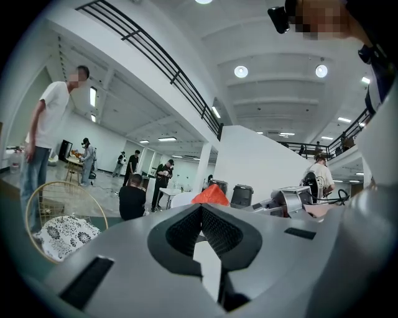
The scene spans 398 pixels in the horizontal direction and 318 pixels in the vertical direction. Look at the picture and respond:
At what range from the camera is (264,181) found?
3083mm

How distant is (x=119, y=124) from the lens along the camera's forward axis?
145.55 inches

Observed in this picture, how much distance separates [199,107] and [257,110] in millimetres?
4441

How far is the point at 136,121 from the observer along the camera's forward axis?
3.275 meters

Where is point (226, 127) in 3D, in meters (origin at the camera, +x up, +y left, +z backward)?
(1.496, -1.245, -4.264)

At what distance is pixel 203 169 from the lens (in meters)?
3.261

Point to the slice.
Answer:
[210, 196]

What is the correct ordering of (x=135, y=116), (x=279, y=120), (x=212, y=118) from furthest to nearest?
1. (x=279, y=120)
2. (x=212, y=118)
3. (x=135, y=116)

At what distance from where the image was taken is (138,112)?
2.640m

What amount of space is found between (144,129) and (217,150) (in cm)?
326.7

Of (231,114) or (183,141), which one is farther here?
(231,114)

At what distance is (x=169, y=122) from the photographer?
2.723 metres

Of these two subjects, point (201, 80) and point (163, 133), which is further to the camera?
point (163, 133)

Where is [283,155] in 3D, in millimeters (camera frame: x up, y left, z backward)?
(130, -3219, -2964)

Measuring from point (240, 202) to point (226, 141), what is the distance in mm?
2628

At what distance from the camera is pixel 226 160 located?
388.8 cm

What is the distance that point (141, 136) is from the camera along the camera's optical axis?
191.11 inches

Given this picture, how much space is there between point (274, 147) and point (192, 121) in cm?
329.4
